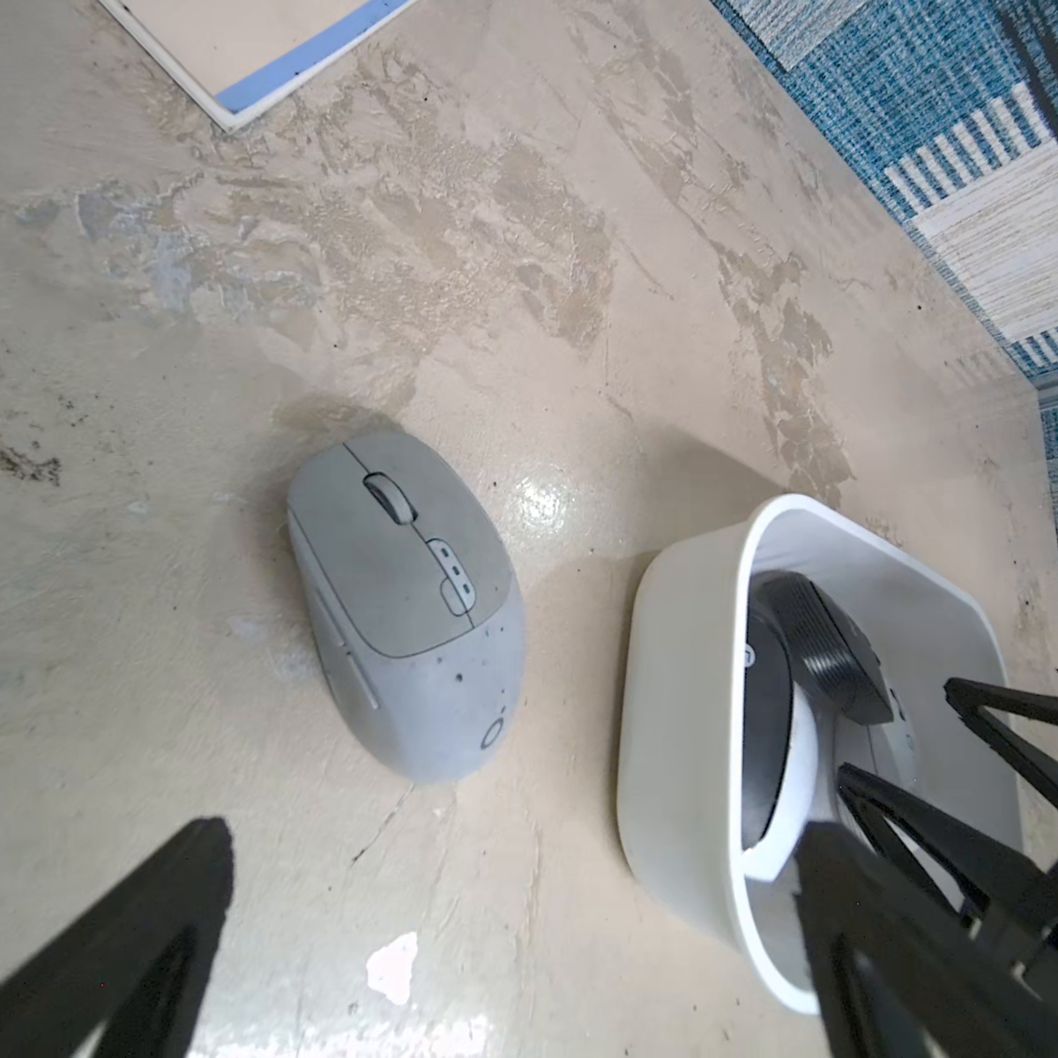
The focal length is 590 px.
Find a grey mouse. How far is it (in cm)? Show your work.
Location: (404, 605)
Edges: (367, 434), (460, 778)
Size in pixels = sqrt((460 - 367)^2 + (778 - 434)^2) = 356 px
True size: about 10.2 cm
Distance from the camera = focal length * true size / size in pixels = 590 * 10.2 / 356 = 16.9 cm
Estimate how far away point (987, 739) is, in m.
0.287
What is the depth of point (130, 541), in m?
0.157
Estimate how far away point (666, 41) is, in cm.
36.0
